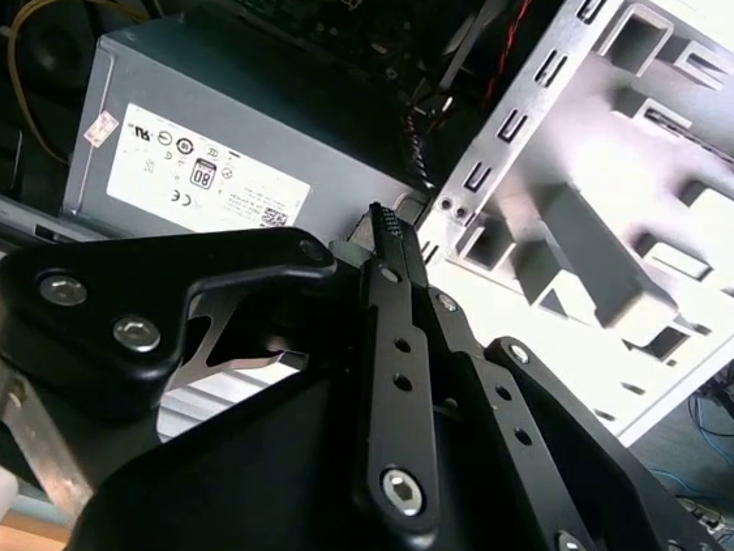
- What's the range from the camera to point (x=141, y=216)? Use centimetres.
= 21.9
- distance from camera to point (x=35, y=307)? Use centimetres.
= 7.0
- How far is it from point (x=181, y=109) over to point (x=273, y=282)? Use centimetres.
= 12.3
- Between point (x=31, y=550) and point (x=177, y=110), which is nearer the lens?
= point (x=177, y=110)
- What's the distance to point (x=181, y=109) from the camera position? Use centimetres.
= 19.5
- Could you estimate how far point (x=273, y=282) is from the camera? Use centimetres.
= 10.4
- What's the camera depth reading for point (x=4, y=0)? Use centimetres.
= 29.0
